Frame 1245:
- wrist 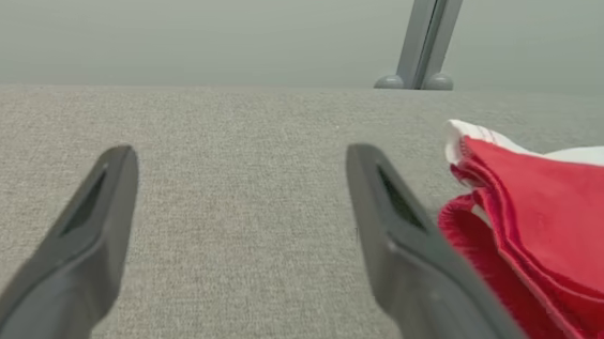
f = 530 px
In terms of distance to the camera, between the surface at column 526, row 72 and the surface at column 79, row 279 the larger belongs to the surface at column 526, row 72.
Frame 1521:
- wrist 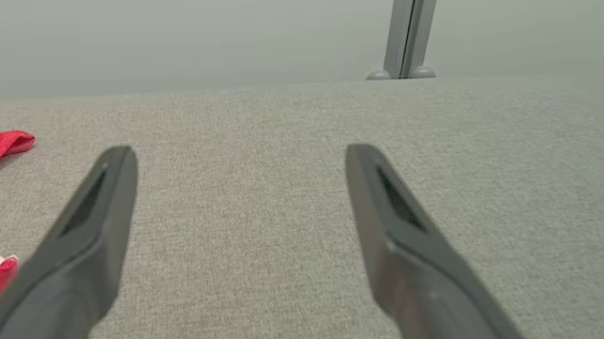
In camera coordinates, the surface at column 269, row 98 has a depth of 45.0 centimeters.
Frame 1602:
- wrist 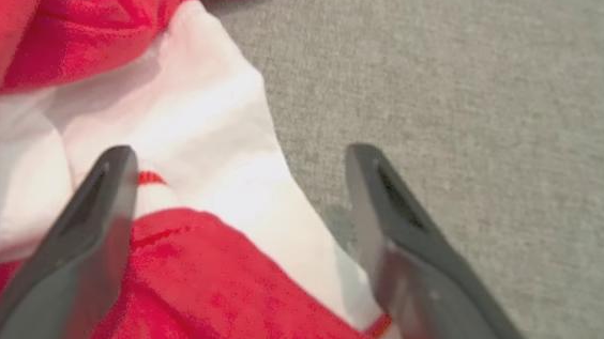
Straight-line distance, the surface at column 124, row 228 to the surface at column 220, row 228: 1.7 centimeters.
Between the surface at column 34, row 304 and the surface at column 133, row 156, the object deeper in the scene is the surface at column 133, row 156.
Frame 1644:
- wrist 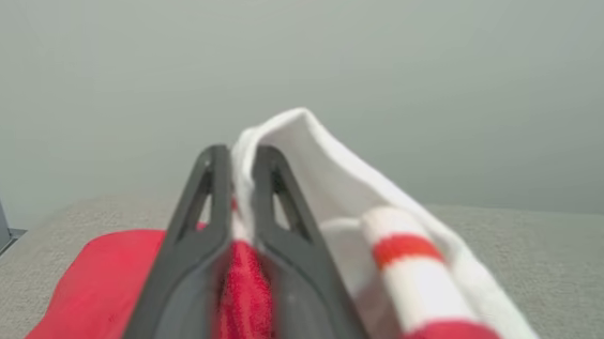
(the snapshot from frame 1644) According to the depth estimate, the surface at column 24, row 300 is 33.5 centimeters from the camera.
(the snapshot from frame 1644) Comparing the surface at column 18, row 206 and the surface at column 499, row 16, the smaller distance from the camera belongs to the surface at column 499, row 16.
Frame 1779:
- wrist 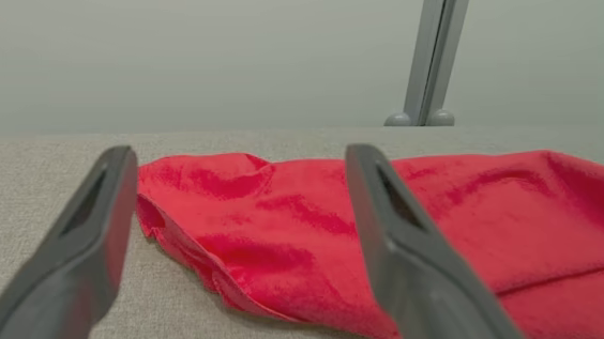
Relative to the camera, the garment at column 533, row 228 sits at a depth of 28.7 centimeters.
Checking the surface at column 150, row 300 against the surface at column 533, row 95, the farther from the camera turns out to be the surface at column 533, row 95.
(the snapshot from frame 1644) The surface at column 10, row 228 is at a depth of 85.3 centimeters.
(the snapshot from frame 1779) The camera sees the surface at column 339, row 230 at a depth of 30.8 centimeters.
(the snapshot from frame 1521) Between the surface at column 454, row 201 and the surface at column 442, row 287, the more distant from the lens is the surface at column 454, row 201.
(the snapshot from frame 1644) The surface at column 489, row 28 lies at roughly 61.1 centimeters from the camera.
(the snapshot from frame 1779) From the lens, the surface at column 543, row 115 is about 87.6 centimeters away.
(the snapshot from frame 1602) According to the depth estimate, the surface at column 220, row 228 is 9.4 centimeters from the camera.
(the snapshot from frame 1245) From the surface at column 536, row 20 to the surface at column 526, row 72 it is 7.8 centimeters.
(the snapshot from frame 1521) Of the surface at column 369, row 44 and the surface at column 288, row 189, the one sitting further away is the surface at column 369, row 44.
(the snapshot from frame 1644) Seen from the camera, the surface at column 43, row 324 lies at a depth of 29.3 centimeters.
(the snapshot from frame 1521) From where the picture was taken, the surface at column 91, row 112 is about 41.8 centimeters away.
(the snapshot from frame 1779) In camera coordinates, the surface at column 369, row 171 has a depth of 9.9 centimeters.
